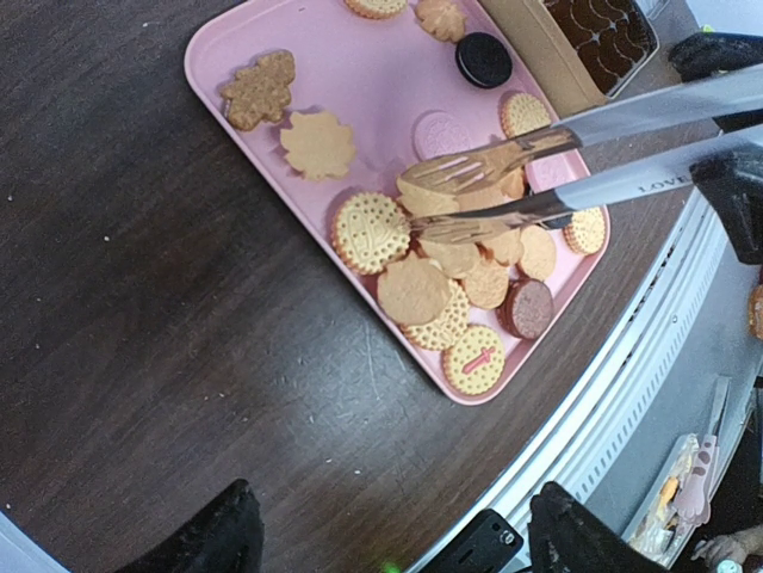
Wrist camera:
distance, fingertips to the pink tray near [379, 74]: 9.7 inches.
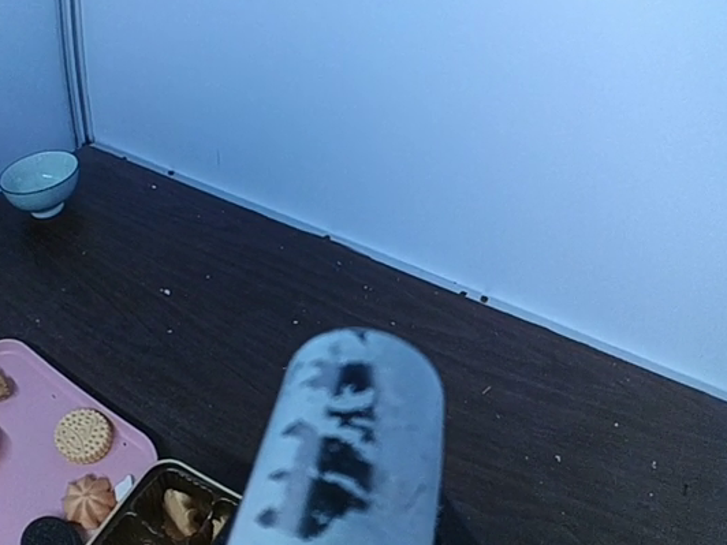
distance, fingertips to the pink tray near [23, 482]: 12.7 inches.
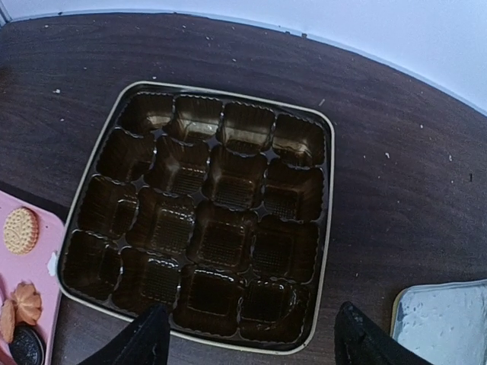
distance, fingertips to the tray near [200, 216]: 4.0 inches.
